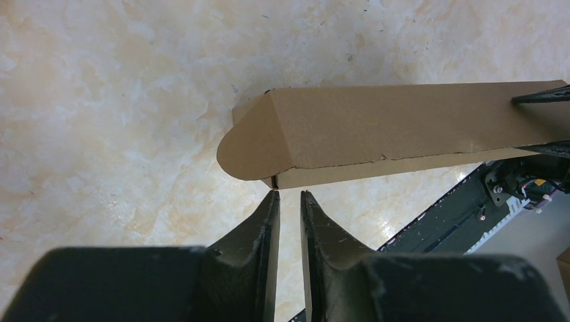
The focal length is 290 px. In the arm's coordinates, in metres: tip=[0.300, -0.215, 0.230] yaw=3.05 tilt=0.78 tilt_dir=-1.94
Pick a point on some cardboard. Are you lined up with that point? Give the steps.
Cardboard: at (313, 135)
Where the gripper would land, going straight down: (244, 155)
Gap right in the image: about 0.014 m
Gap up in the image: about 0.031 m
Image right, in the arm's axes = (cos(yaw), sin(yaw)) = (cos(3.05), sin(3.05)) = (-0.996, 0.091)
Image up, in the arm's axes = (-sin(yaw), cos(yaw)) = (-0.091, -0.996)
Move = gap right * image right + gap up * image up = 0.014 * (-0.996, 0.091) + 0.031 * (-0.091, -0.996) = (-0.017, -0.030) m
Goal = tip + move = (0.300, -0.215) + (-0.017, -0.030) = (0.283, -0.245) m
Distance to move = sqrt((-0.017)^2 + (-0.030)^2) = 0.034 m
Lined up (within 0.02 m)? 0.034 >= 0.02, so no
